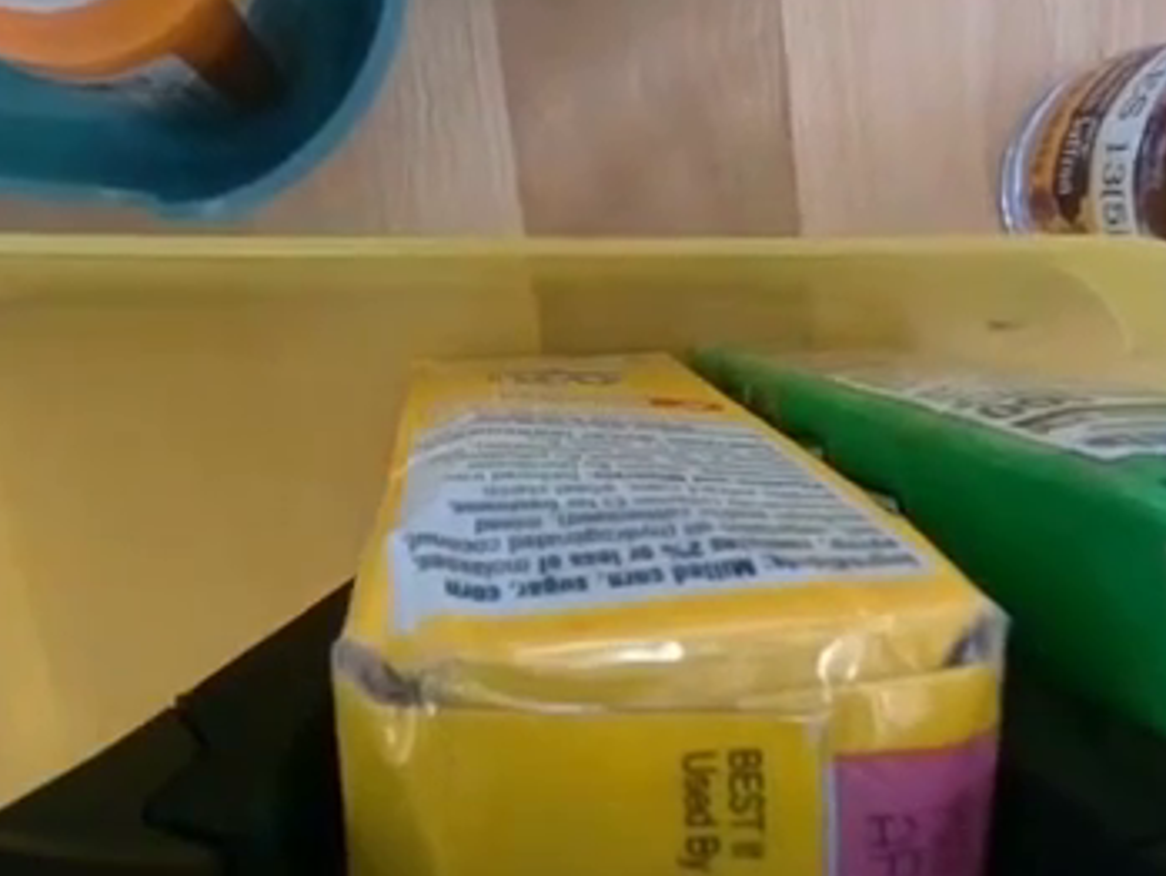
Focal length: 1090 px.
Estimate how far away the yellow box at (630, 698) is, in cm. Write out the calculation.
Physical size ≈ 3.9 cm
Edges: (335, 698), (1000, 698)
Apparent size = 1000 - 335 = 665 px
Distance from the camera = focal length * physical size / apparent size = 1090 * 3.9 / 665 = 6.4 cm
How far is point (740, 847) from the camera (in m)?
0.063
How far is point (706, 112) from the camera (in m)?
0.183
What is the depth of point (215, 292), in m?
0.179
